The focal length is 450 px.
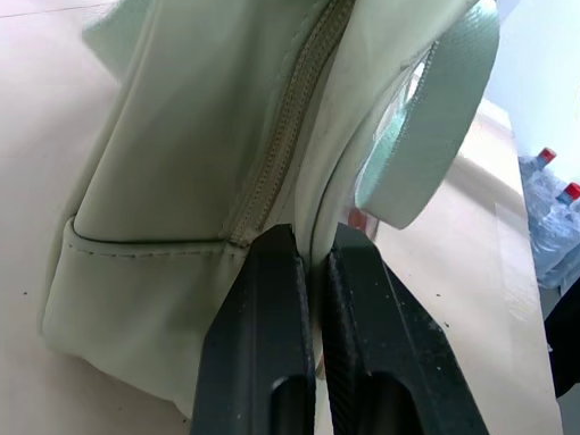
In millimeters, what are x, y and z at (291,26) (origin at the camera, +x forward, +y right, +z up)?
(87, 0, 38)

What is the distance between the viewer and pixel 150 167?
92 mm

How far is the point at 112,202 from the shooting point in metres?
0.095

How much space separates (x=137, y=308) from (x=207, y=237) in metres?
0.026

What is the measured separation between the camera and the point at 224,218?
0.103 metres

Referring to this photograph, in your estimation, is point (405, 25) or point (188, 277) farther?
point (188, 277)

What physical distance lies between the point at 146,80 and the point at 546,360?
259 millimetres

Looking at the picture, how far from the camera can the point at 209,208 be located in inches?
3.99

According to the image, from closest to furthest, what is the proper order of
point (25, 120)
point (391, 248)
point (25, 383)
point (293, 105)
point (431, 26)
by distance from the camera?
point (431, 26) → point (293, 105) → point (25, 383) → point (25, 120) → point (391, 248)

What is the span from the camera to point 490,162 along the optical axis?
454 mm

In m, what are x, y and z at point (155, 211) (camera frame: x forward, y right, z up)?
(0.098, -0.030, 0.001)

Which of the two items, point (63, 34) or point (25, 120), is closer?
point (25, 120)

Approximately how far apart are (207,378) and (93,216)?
5.3 cm

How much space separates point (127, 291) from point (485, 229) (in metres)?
0.295

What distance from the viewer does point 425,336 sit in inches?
2.55

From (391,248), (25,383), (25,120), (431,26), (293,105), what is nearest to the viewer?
(431,26)

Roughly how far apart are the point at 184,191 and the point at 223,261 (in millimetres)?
19

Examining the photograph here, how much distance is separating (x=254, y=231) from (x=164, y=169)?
0.079 feet

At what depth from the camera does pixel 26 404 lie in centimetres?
11.7

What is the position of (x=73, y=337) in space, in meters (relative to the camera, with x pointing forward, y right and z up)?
(0.121, -0.060, -0.034)

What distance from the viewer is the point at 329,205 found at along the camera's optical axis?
3.03 inches

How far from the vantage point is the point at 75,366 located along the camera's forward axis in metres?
0.127

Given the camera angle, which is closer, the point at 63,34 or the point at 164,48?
the point at 164,48
